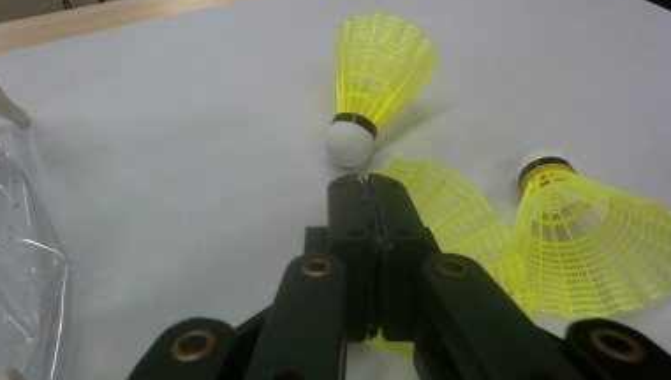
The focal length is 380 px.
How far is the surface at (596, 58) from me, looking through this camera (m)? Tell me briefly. The surface at (596, 58) is at a depth of 0.29 m.
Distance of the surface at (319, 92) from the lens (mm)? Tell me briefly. Seen from the camera, the surface at (319, 92) lies at a depth of 263 mm.
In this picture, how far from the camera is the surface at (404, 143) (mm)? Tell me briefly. The estimated depth of the surface at (404, 143) from the camera is 233 mm.
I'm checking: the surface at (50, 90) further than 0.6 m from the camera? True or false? false
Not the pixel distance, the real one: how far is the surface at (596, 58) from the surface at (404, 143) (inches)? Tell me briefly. The Euclidean distance from the surface at (596, 58) to the surface at (404, 143) measures 7 in.
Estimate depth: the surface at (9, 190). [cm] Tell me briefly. From the viewpoint of this photo, the surface at (9, 190) is 20 cm away.
